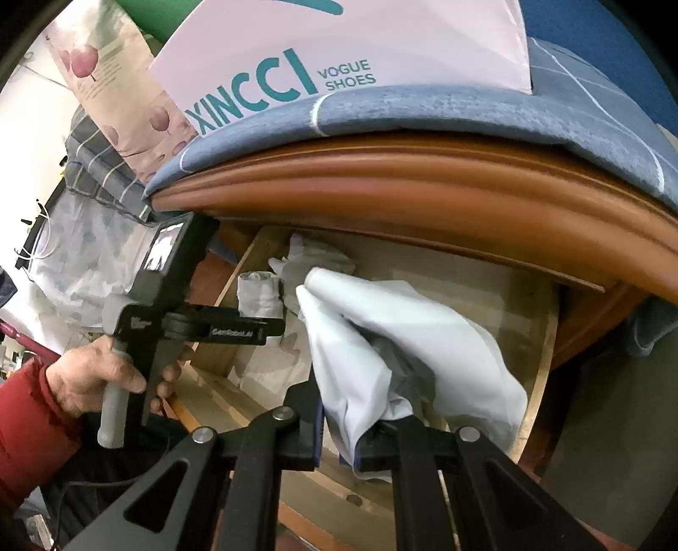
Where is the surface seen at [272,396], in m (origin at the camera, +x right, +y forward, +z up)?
(-0.078, 0.302, -0.130)

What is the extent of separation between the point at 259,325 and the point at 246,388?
0.501ft

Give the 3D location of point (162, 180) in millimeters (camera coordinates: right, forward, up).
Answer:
(-157, 183, 103)

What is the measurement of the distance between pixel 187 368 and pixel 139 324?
170 mm

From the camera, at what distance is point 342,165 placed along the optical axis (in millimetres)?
94

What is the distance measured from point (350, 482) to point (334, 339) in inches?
6.70

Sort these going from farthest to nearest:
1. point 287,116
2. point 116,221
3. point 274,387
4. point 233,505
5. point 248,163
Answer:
point 116,221
point 274,387
point 248,163
point 287,116
point 233,505

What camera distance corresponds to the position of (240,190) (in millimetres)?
137

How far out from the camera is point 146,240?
2.925 feet

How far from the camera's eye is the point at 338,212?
112mm

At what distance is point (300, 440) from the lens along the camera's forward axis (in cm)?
6.8

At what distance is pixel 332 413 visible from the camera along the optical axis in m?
0.08

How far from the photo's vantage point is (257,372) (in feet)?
1.08

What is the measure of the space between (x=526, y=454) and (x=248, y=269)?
579 millimetres

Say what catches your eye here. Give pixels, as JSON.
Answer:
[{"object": "pale garment", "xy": [407, 352]}]

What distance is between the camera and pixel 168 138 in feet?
1.69

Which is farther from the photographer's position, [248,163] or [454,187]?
[248,163]

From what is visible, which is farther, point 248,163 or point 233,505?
point 248,163
